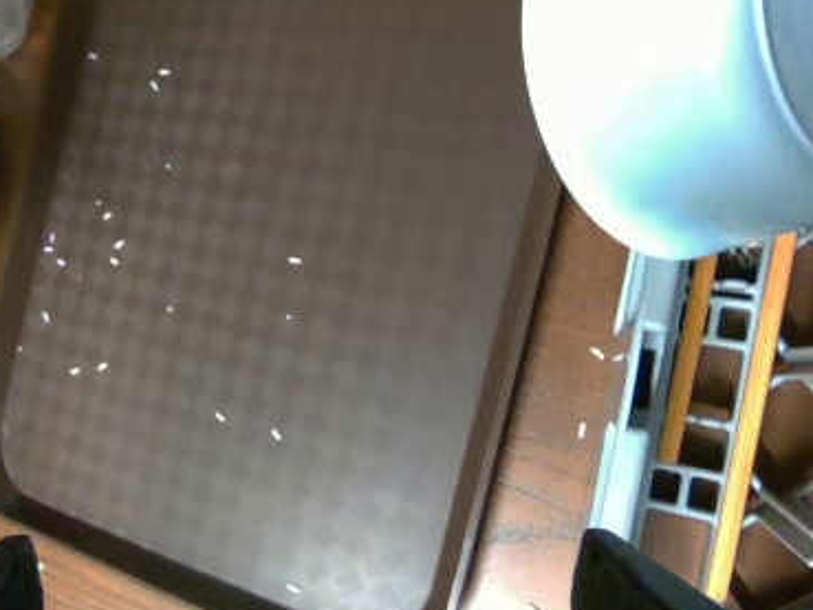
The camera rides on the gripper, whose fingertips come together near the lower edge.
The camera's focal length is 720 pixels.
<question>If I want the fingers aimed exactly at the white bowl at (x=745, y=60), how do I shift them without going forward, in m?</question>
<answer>0.091 m to the right, 0.061 m up</answer>
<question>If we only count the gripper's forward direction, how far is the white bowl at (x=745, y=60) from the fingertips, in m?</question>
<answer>roughly 0.090 m</answer>
